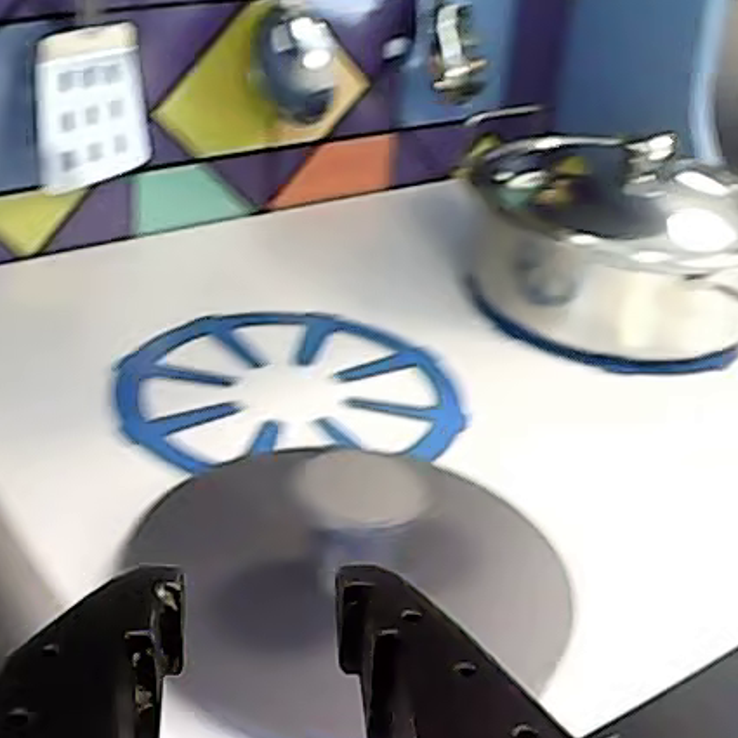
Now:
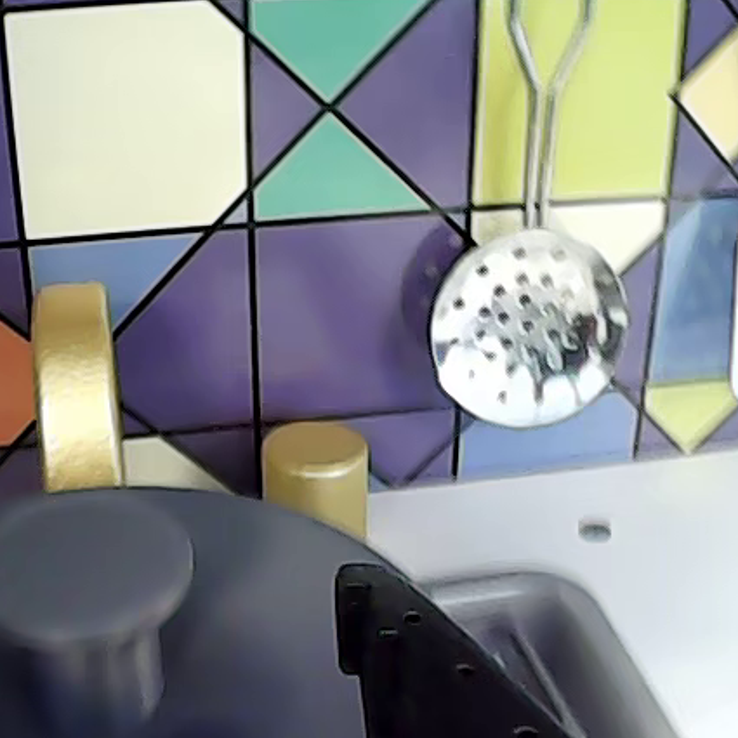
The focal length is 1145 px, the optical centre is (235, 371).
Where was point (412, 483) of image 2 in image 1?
out of view
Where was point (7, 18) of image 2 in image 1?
out of view
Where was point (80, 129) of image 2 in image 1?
out of view
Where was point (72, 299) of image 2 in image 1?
out of view
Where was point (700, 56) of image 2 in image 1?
out of view
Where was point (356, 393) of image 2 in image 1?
out of view
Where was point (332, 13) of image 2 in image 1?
out of view
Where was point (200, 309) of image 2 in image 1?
out of view
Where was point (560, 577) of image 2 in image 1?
out of view
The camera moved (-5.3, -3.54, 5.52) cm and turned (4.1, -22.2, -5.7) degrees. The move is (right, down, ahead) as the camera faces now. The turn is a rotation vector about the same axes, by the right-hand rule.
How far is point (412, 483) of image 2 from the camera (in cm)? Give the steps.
In image 1: out of view, so can't triangulate
Depth ≈ 34.1 cm
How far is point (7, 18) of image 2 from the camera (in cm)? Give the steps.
In image 1: out of view, so can't triangulate
Depth ≈ 26.3 cm
